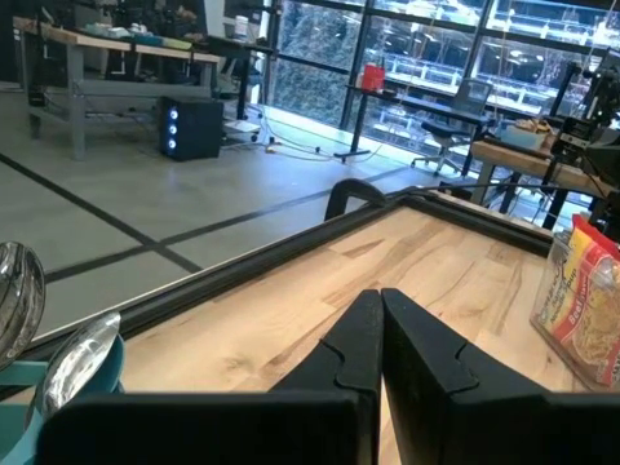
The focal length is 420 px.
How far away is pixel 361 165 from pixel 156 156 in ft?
6.683

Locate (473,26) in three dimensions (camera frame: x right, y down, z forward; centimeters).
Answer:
(169.3, -213.7, 419.5)

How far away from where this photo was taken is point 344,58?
192.33 inches

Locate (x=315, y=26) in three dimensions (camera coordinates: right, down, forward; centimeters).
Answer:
(7.6, -244.2, 497.0)

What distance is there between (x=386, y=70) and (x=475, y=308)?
481.9cm

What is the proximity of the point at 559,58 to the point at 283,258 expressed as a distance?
14.904ft

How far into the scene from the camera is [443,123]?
445.7 centimetres

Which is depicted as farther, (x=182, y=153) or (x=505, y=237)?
(x=182, y=153)

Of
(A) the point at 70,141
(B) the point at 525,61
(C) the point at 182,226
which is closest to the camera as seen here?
(C) the point at 182,226

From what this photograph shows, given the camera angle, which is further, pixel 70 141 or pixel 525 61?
pixel 525 61

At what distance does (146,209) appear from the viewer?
2.634m

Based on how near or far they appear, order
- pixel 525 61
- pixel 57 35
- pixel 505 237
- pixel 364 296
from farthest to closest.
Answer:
pixel 525 61, pixel 57 35, pixel 505 237, pixel 364 296

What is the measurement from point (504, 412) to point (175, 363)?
0.318 m

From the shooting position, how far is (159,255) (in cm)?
217.3

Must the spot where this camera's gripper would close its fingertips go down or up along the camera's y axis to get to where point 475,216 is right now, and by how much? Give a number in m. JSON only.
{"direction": "up", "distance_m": 0.051}

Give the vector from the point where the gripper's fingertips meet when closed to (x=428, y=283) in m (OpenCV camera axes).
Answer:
(0.130, 0.044, 0.409)

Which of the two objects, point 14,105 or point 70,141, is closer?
point 70,141

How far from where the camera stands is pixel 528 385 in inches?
2.29

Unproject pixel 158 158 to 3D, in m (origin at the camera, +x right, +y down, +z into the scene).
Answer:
(-1.256, -0.619, 3.605)

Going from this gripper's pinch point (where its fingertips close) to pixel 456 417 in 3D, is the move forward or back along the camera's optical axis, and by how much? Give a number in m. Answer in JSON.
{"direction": "back", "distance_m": 0.055}

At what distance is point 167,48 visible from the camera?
3425 mm

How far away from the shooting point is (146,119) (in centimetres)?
404.0

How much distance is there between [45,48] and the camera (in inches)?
126.87

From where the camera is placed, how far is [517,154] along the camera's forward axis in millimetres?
1837

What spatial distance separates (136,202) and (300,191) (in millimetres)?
1249

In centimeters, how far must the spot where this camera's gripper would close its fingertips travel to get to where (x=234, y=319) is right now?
29.6

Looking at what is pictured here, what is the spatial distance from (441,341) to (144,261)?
218.9 centimetres
